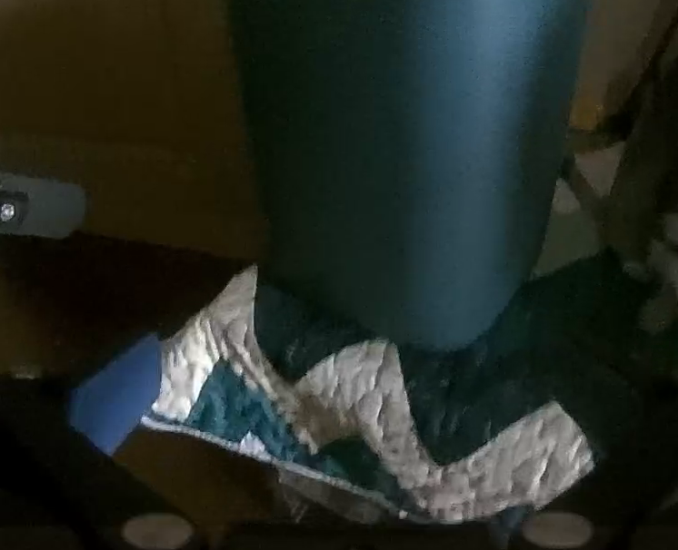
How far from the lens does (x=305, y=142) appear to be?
0.42 metres

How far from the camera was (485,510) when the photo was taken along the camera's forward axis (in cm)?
49.8

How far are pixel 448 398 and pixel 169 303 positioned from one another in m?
0.69

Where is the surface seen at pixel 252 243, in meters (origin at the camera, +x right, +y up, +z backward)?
(-0.140, 0.049, -1.105)

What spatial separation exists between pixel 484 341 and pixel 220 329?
212mm

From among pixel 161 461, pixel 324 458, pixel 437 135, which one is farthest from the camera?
pixel 161 461

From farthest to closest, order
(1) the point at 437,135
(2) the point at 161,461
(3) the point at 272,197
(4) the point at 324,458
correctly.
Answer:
1. (2) the point at 161,461
2. (4) the point at 324,458
3. (3) the point at 272,197
4. (1) the point at 437,135

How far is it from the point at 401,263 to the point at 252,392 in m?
0.22

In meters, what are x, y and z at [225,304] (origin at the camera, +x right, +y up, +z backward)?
(-0.093, -0.025, -0.561)

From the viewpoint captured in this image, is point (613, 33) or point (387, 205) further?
point (613, 33)

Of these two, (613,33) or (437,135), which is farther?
(613,33)

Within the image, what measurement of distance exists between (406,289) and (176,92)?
0.64 meters

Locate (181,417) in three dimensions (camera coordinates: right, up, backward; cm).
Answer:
(-14.9, -13.7, -63.2)

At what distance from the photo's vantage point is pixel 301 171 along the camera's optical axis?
17.39 inches

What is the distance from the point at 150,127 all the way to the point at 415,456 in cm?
73.2

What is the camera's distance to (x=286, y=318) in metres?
0.54

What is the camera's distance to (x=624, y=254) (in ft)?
1.80

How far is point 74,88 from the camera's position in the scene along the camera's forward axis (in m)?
1.02

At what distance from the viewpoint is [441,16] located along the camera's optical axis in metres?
0.32

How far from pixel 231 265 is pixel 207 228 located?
0.07 m

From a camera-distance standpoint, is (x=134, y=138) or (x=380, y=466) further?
(x=134, y=138)

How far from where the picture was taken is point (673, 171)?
52.7 centimetres

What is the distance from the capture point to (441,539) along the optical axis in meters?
0.06
